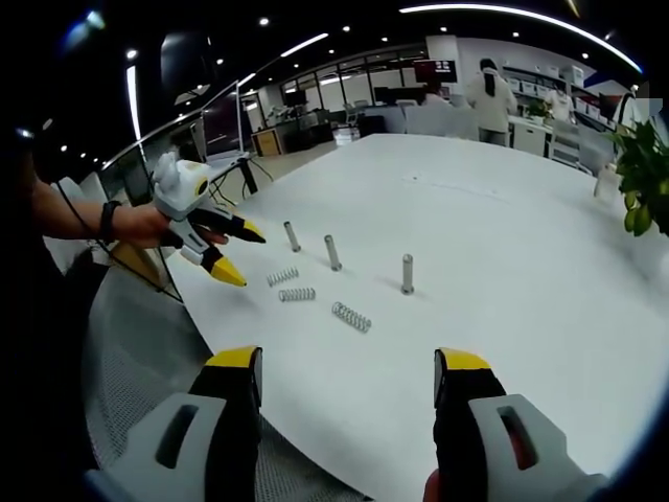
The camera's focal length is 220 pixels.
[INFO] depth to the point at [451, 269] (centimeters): 29.0
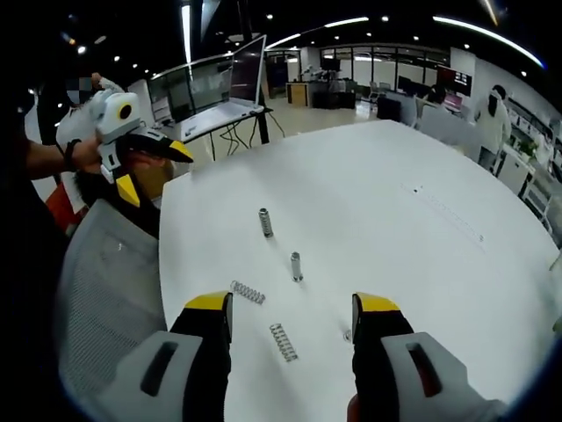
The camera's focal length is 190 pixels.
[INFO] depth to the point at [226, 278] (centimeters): 26.7
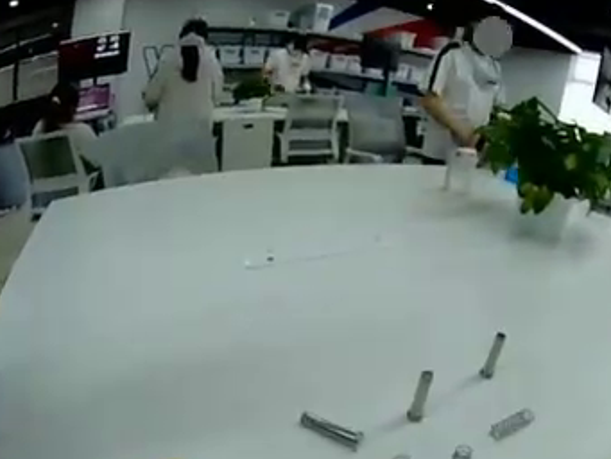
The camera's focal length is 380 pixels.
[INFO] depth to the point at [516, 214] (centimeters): 91.1
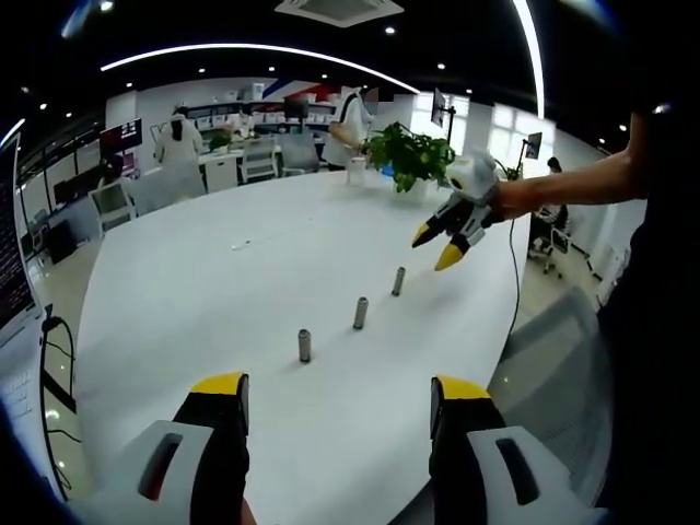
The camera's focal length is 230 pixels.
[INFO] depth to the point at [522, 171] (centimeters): 191.9
